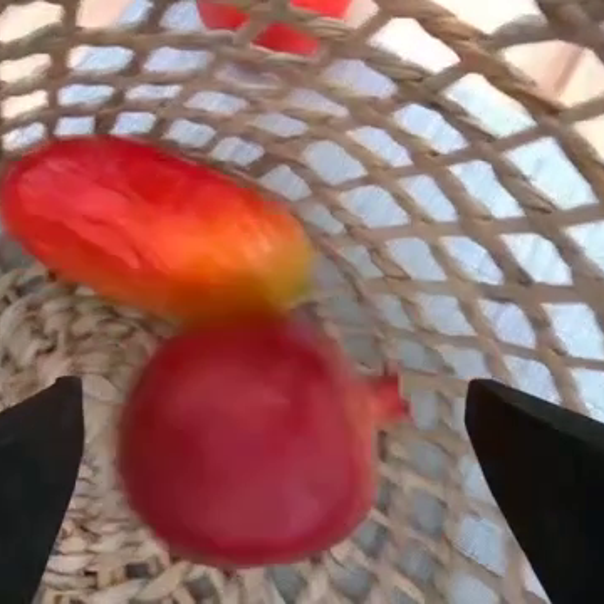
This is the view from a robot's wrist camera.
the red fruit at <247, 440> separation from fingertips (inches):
2.3
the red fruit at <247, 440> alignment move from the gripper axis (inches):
left 0.2; down 1.5
